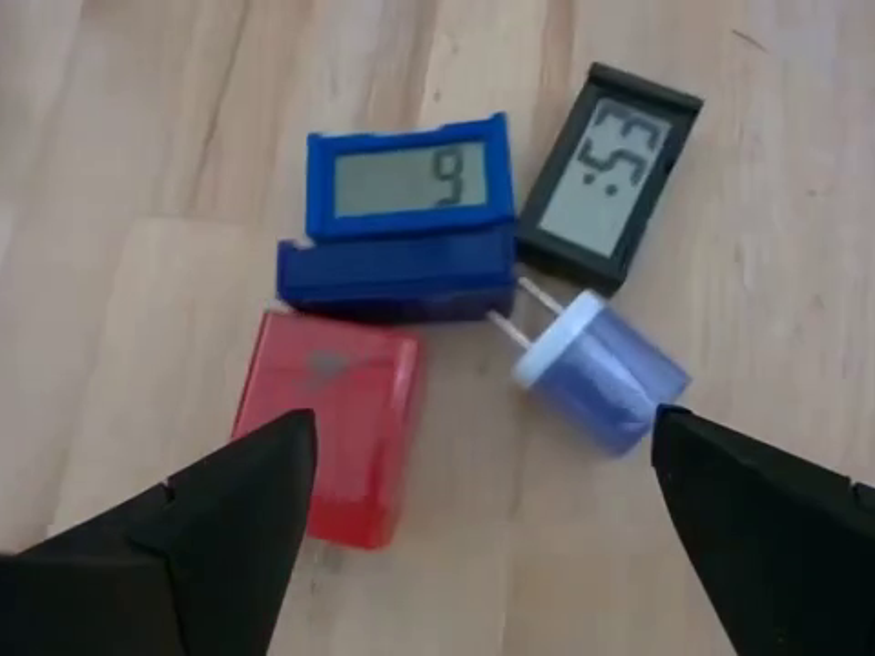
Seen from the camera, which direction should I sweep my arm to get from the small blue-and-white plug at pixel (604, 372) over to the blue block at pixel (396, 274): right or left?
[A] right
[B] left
B
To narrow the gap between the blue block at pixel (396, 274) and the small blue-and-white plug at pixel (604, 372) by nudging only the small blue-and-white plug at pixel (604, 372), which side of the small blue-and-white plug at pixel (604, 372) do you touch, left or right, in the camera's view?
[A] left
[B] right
B
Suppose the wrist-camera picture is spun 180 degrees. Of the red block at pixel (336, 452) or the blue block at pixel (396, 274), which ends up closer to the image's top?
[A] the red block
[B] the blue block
A
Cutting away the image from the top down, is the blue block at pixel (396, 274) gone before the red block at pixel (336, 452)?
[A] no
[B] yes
B
